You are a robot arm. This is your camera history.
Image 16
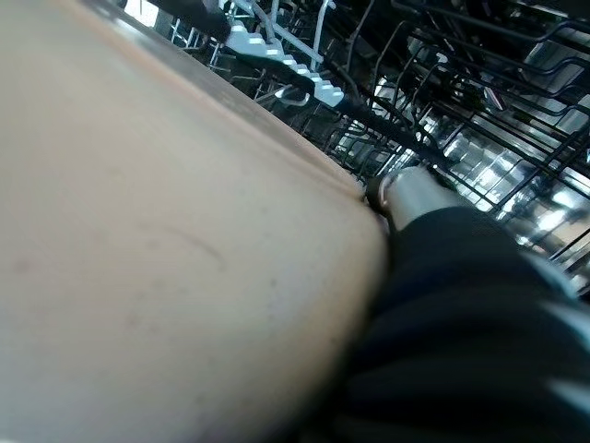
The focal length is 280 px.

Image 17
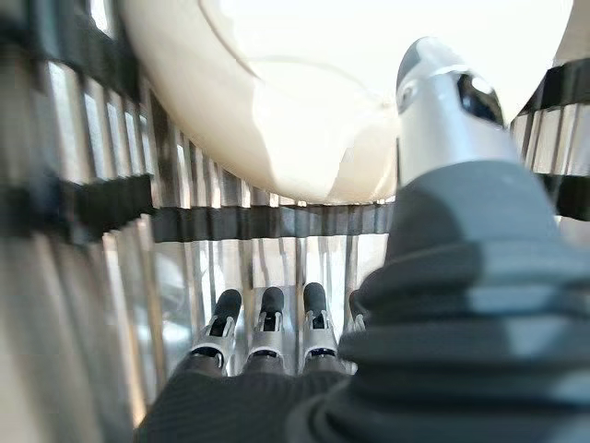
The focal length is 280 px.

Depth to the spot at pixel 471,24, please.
roughly 97 mm
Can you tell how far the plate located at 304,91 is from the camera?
roughly 98 mm
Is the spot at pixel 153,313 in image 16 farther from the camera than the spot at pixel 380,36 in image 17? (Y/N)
N
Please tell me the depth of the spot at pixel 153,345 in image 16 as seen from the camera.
roughly 46 mm
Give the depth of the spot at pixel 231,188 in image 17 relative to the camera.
roughly 135 mm
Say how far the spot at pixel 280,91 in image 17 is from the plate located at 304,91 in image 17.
roughly 8 mm
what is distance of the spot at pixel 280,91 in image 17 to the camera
roughly 99 mm
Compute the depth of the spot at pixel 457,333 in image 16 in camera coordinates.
roughly 46 mm
